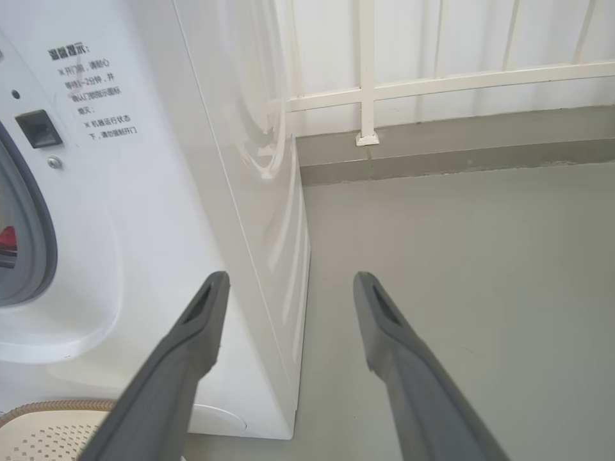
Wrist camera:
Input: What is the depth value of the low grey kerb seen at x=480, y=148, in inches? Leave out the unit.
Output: 36.0
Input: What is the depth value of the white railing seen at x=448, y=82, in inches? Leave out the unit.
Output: 36.5
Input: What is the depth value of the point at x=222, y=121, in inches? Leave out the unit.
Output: 8.9
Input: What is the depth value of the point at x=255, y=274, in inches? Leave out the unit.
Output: 11.6
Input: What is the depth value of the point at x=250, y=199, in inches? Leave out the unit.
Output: 11.4
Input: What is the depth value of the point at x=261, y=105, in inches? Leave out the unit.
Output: 13.6
